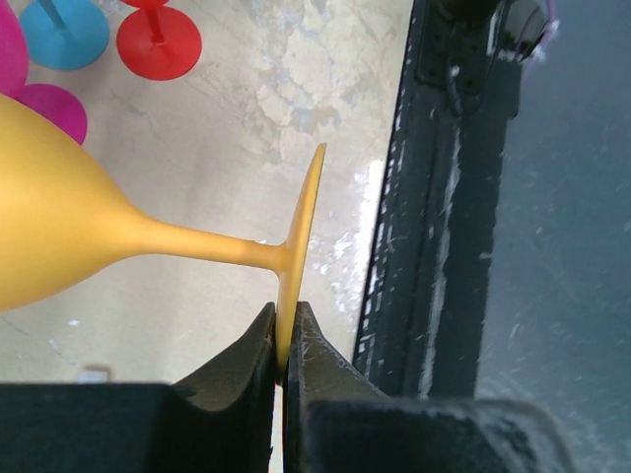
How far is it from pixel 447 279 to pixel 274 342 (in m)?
0.307

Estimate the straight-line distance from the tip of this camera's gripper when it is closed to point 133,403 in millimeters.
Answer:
117

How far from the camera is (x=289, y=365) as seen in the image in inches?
3.53

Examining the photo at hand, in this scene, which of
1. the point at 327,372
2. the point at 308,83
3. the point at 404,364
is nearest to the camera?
the point at 327,372

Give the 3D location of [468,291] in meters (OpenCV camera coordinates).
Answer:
(0.141, 0.050, 0.390)

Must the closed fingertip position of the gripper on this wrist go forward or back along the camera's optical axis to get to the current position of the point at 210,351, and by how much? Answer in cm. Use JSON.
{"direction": "forward", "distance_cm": 20.2}

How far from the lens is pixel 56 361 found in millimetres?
329

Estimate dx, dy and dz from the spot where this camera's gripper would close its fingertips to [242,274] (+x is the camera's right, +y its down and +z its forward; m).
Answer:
(-0.055, 0.006, 0.217)

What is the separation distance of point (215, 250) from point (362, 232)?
0.888 feet

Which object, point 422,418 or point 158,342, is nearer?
point 422,418

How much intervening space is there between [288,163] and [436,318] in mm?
194

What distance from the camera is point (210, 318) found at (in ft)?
1.164

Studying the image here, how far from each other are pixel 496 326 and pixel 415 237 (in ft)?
0.361

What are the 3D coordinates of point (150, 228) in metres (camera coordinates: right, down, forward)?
(-0.051, -0.003, 0.130)

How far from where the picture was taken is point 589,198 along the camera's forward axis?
0.428 metres

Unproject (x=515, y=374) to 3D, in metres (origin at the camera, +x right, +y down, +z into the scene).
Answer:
(0.182, 0.126, 0.384)

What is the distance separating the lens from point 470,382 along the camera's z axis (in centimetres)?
37.5

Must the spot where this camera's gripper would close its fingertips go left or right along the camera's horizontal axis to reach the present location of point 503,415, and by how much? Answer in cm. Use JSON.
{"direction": "right", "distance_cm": 2.3}

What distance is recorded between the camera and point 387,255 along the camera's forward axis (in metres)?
0.387

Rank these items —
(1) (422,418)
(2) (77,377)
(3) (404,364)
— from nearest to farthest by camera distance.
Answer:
(1) (422,418) → (2) (77,377) → (3) (404,364)

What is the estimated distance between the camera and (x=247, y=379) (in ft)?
0.263

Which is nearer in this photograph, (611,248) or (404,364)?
(404,364)

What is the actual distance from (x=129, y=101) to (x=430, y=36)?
0.296m

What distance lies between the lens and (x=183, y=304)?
35.3cm

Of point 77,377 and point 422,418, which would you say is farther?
point 77,377

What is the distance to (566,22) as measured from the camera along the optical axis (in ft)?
1.519

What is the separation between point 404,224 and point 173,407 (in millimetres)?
373
